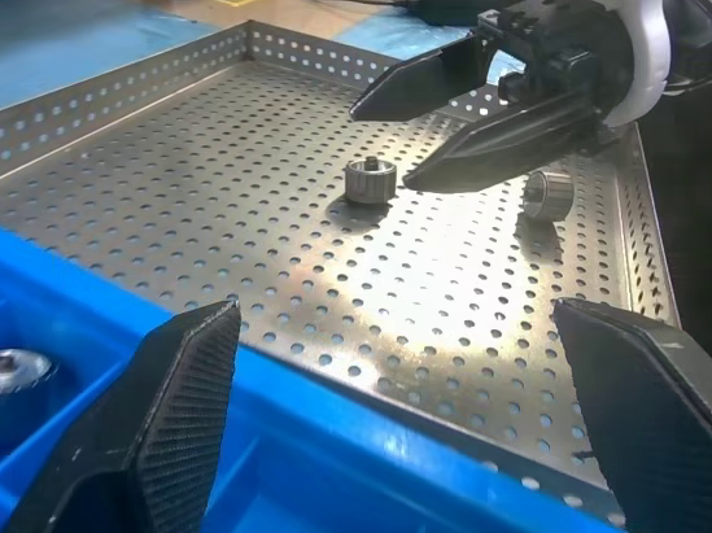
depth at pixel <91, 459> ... 6.0 centimetres.
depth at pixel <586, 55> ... 20.4 centimetres.
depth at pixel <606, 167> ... 44.5 centimetres.
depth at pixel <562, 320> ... 10.3 centimetres.
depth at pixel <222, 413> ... 9.1 centimetres.
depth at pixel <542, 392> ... 23.4 centimetres.
